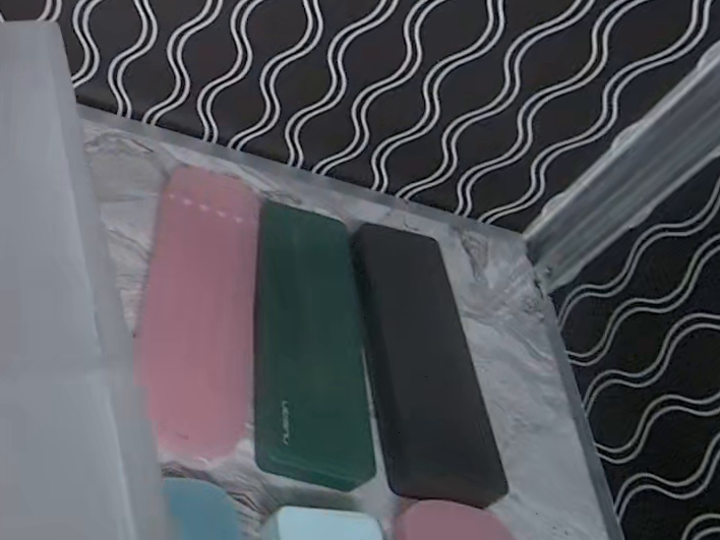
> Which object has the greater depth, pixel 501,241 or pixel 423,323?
pixel 501,241
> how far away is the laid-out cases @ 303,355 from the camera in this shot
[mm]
about 494 mm
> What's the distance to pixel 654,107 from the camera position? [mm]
about 667 mm
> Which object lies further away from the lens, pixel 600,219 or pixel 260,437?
pixel 600,219
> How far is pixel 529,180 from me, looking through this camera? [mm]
about 713 mm
